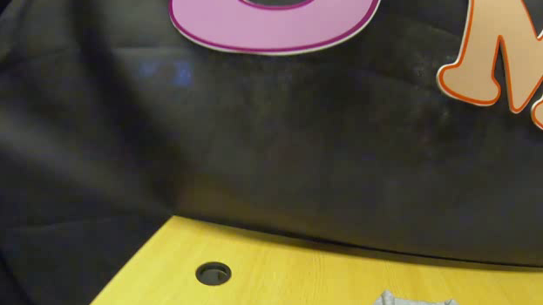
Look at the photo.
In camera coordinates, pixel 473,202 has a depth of 339 millimetres.
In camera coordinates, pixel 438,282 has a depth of 340 millimetres.
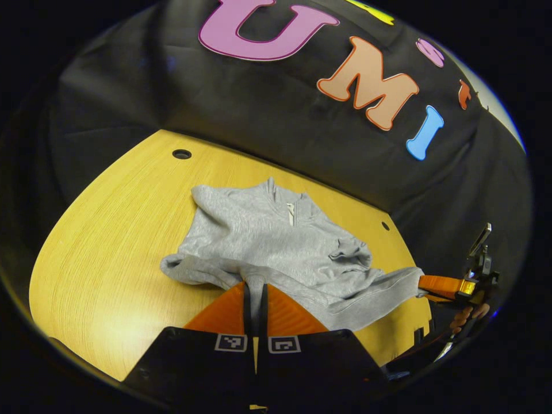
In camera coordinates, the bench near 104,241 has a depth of 183 millimetres.
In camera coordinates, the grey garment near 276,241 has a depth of 297 millimetres.
